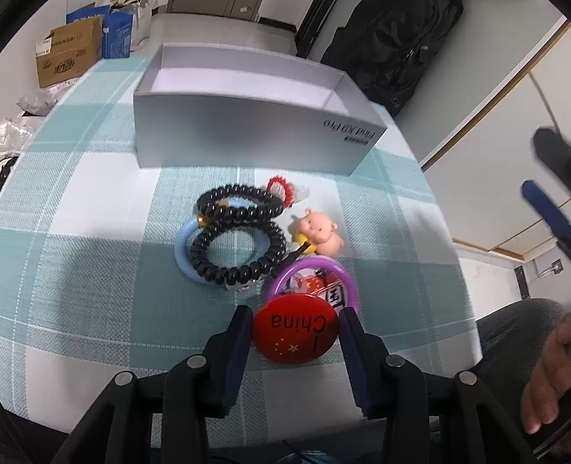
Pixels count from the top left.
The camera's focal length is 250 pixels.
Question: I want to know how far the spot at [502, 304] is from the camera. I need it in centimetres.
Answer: 96.4 centimetres

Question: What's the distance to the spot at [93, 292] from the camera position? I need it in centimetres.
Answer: 10.7 centimetres

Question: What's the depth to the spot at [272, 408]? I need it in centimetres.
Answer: 10.9 centimetres

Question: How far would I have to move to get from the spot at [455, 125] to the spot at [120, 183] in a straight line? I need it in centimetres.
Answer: 50.2 centimetres

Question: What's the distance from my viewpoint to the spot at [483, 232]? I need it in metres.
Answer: 0.723 metres

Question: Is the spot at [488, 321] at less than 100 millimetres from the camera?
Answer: No

